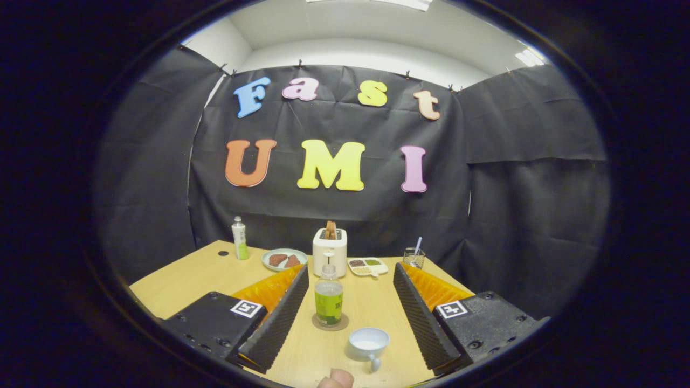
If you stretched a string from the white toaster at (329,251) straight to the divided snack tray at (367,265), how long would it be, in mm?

Taking depth into account, the white toaster at (329,251) and the divided snack tray at (367,265) are 222 mm apart.

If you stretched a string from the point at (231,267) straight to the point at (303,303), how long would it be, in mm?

Taking depth into account, the point at (231,267) and the point at (303,303) are 356 mm apart.

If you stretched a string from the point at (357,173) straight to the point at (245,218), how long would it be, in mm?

Taking depth into account, the point at (357,173) and the point at (245,218) are 667 mm apart.

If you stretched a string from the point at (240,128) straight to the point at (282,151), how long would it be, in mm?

Taking depth into account, the point at (240,128) and the point at (282,151) are 363 mm apart.

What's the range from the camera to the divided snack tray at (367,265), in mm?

The estimated depth of the divided snack tray at (367,265) from the camera is 681 mm.

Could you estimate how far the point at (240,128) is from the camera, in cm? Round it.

Measured from the camera, the point at (240,128) is 82 cm away.

